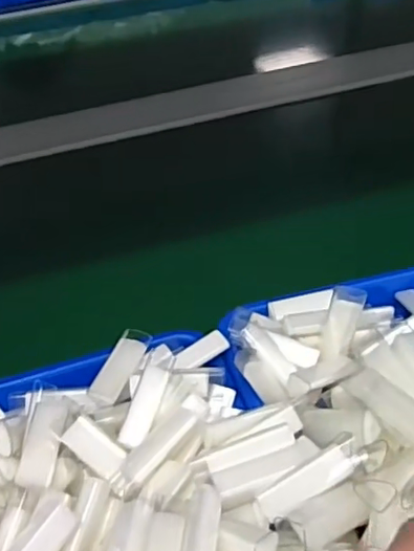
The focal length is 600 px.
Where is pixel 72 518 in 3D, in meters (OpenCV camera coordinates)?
(-0.076, 0.136, 0.334)

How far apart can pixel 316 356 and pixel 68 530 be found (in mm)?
207

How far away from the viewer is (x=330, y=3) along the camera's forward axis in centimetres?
128.9

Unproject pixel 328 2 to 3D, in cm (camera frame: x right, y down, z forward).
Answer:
(25.5, -58.2, 128.7)

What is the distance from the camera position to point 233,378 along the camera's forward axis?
1.457 feet

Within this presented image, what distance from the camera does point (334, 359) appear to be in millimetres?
440

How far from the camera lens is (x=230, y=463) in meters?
0.359

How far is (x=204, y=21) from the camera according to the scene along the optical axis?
1310 millimetres

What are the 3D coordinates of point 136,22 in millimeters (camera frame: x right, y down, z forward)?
(-151, -531, 1240)

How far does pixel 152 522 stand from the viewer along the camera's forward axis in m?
0.310

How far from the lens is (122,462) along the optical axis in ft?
1.216

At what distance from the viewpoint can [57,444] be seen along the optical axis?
1.237 ft

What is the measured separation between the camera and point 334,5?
1.295m

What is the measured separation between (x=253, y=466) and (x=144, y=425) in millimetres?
76
